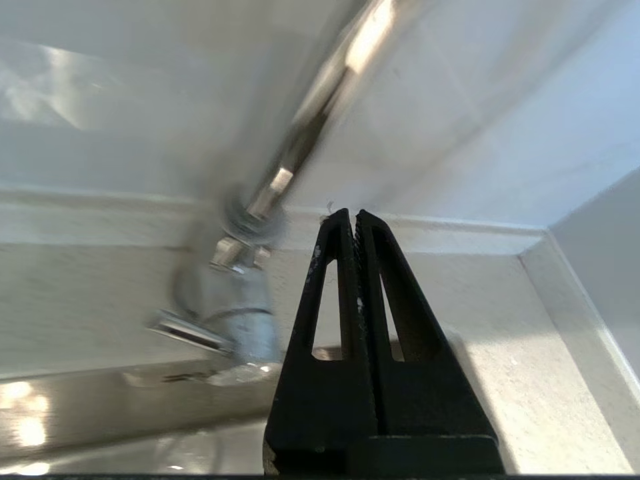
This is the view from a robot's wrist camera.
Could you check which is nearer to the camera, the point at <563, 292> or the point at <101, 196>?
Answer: The point at <101, 196>.
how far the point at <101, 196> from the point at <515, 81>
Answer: Approximately 27.6 centimetres.
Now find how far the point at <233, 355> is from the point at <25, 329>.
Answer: Approximately 13.2 centimetres.
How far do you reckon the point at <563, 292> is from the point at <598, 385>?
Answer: Approximately 10.7 centimetres.
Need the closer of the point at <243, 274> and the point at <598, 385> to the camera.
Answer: The point at <243, 274>.
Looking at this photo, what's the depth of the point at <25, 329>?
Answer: Approximately 27.1 centimetres.
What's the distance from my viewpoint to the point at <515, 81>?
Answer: Approximately 29.1 centimetres.
